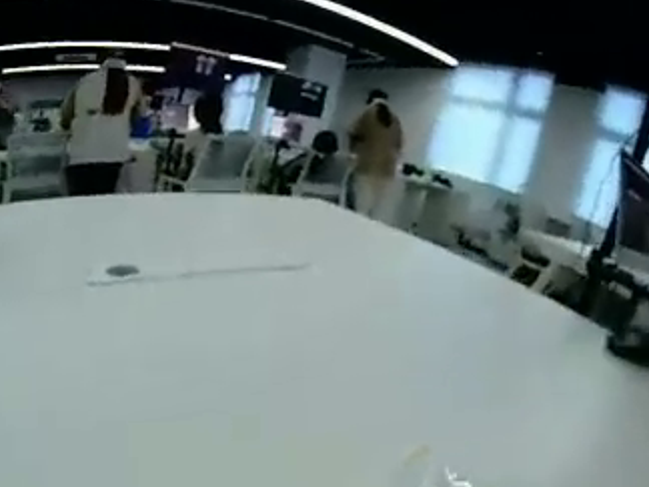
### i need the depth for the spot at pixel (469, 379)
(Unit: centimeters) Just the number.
35.5

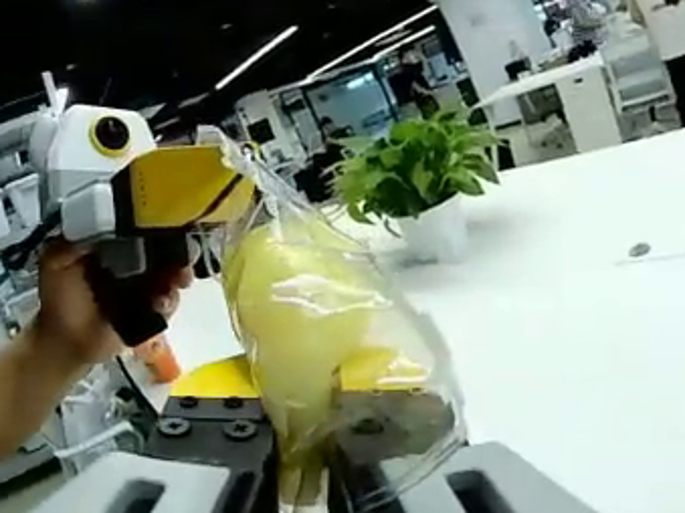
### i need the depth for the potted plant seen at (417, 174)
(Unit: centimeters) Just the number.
79.2

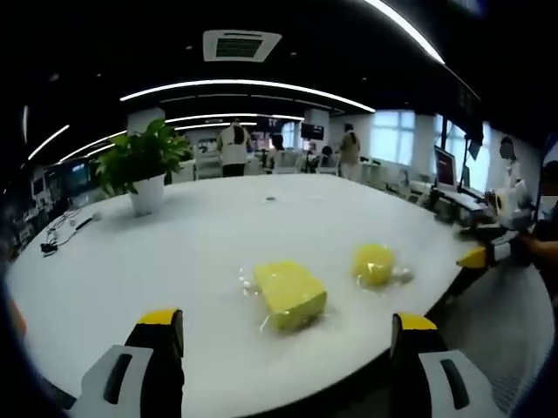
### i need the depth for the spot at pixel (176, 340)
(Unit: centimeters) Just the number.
7.3

